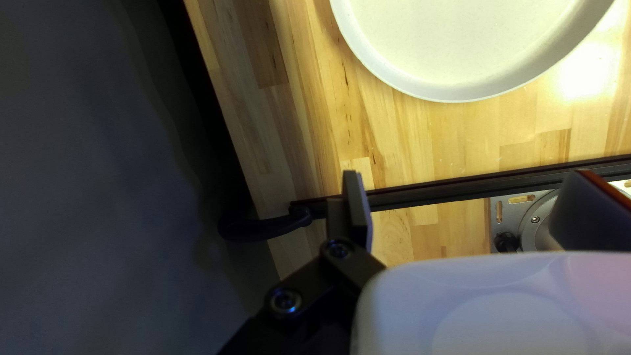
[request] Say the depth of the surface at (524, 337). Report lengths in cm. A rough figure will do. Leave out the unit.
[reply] 6
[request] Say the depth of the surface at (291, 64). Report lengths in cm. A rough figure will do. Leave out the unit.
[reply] 37
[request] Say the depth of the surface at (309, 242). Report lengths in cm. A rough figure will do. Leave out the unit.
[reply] 48
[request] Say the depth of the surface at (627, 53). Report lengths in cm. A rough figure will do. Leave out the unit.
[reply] 33
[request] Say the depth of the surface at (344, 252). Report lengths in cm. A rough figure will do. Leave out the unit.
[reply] 10
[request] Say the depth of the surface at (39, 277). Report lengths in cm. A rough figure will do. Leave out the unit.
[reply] 28
